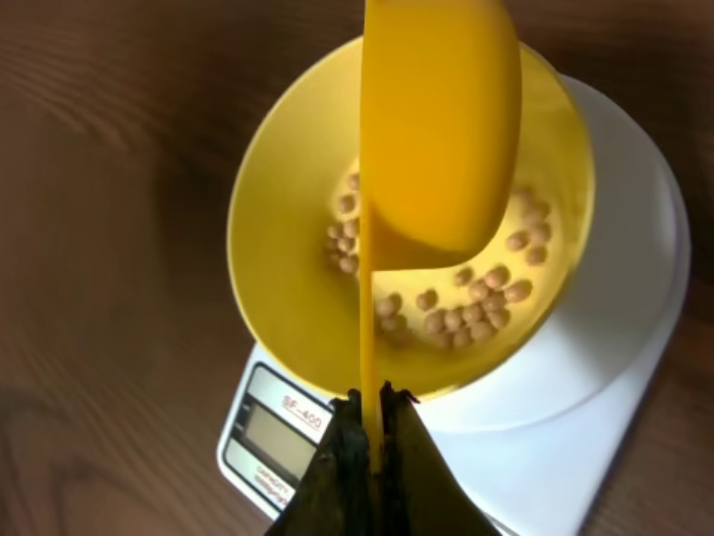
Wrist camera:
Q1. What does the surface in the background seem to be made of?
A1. Dark brown wood

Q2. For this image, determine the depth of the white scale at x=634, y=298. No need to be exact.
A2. From the viewpoint of this photo, the white scale at x=634, y=298 is 15 centimeters away.

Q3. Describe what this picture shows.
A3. A yellow scoop is held over a yellow bowl of small round tan pieces, which sits on a white device on a dark brown surface.

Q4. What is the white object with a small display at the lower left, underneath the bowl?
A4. A digital kitchen scale

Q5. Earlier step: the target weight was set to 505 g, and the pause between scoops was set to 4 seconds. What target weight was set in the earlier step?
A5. 505 g

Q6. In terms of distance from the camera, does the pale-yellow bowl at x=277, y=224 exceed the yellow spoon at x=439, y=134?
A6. Yes

